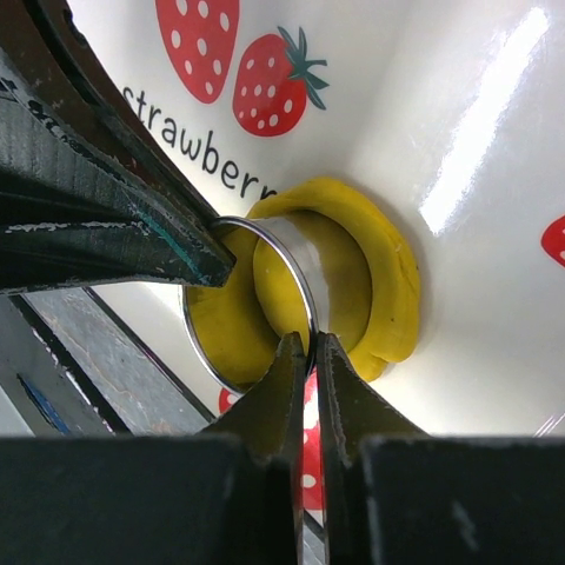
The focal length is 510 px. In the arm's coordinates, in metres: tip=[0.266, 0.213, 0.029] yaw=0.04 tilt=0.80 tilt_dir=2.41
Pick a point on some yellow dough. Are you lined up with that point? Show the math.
Yellow dough: at (341, 256)
Where the gripper would land if lowered vertically: (352, 321)
Gap right in the image ≈ -0.004 m
Gap up in the image ≈ 0.021 m
Image right, in the arm's axes = (cos(yaw), sin(yaw)) = (cos(0.04), sin(0.04)) = (0.999, 0.040)
Image up, in the arm's axes = (-sin(yaw), cos(yaw)) = (-0.040, 0.999)
Move = gap right × image right + gap up × image up = -0.004 × (0.999, 0.040) + 0.021 × (-0.040, 0.999) = (-0.005, 0.021) m
Goal = tip + move = (0.266, 0.213) + (-0.005, 0.021) = (0.261, 0.234) m
Length of the move = √((-0.005)² + 0.021²) = 0.022 m
Lined up (within 0.02 m)? 0.022 ≥ 0.02, so no
